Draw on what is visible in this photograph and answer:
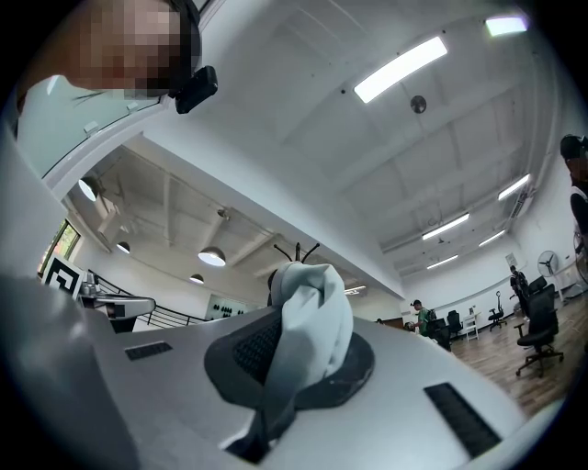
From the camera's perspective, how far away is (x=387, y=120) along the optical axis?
1565mm

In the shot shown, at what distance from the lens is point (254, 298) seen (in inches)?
246.19

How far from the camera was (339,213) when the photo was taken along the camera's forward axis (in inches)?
94.15

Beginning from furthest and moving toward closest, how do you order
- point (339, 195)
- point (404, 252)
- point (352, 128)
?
point (404, 252) > point (339, 195) > point (352, 128)

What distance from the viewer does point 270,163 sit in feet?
5.201

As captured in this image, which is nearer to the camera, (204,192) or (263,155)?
(204,192)

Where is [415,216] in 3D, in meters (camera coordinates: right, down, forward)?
(3.165, -0.500, 2.941)

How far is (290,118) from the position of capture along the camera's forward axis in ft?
5.403

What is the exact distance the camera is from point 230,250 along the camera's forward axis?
4900 millimetres

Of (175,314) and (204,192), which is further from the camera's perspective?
(175,314)

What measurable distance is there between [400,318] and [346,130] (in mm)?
6360

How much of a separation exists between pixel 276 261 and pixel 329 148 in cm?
445.4

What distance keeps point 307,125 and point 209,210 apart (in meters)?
2.899

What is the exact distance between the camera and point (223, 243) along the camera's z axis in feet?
14.991

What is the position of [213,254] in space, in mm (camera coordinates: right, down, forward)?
(-1348, 325, 2120)

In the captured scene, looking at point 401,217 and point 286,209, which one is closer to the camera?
point 286,209

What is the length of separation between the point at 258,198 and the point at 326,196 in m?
1.437

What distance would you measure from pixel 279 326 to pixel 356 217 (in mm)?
3274

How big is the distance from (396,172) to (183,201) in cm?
480.5

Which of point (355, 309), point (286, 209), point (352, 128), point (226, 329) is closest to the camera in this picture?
point (226, 329)

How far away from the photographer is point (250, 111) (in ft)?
5.272

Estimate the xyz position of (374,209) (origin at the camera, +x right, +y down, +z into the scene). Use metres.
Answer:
(1.878, -0.602, 2.982)

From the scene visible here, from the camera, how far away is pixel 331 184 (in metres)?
2.625
